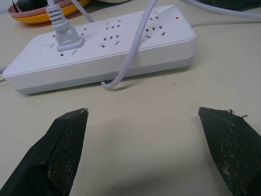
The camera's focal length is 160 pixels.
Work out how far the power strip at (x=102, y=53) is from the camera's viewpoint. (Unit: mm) 149 millimeters or so.
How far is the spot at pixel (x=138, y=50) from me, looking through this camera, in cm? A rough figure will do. Looks like 14 centimeters.
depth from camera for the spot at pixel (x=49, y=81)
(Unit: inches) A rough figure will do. I'd say 6 inches.
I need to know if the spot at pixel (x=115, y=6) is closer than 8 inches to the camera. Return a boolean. false
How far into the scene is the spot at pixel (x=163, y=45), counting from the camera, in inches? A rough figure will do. I'd estimate 6 inches.
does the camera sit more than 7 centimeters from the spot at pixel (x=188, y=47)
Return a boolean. true
